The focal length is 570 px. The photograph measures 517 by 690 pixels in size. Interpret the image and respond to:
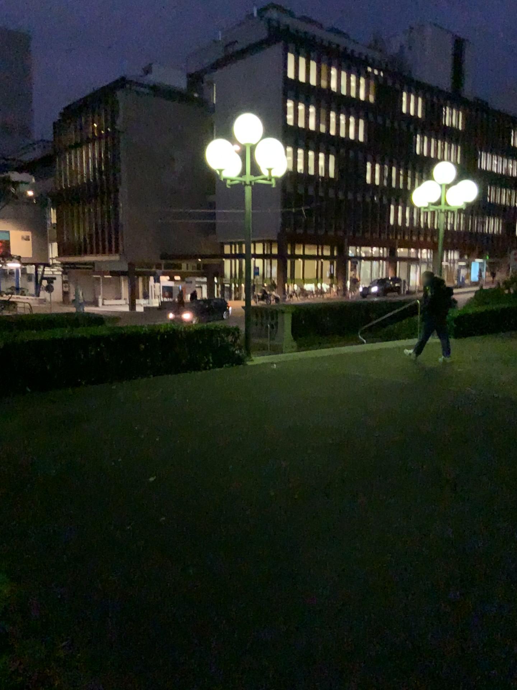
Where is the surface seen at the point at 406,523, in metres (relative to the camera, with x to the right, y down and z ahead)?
(0.95, 1.19, 3.66)

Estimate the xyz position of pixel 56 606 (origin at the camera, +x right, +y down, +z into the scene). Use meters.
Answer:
(-0.96, 1.29, 2.74)

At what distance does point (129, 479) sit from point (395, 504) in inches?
78.4

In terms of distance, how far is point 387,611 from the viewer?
8.86ft

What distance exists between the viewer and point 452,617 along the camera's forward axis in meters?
2.66

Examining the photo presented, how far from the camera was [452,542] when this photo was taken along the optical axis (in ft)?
11.2

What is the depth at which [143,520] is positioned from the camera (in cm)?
369

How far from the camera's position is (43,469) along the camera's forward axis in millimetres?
4609

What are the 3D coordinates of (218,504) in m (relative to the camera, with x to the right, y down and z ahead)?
(-0.27, 1.15, 3.95)

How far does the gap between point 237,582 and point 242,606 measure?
0.21 metres

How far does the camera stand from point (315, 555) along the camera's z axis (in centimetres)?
323

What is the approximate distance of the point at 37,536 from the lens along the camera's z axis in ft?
11.4

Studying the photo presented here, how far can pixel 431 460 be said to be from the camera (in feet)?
16.0

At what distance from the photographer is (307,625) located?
260 centimetres
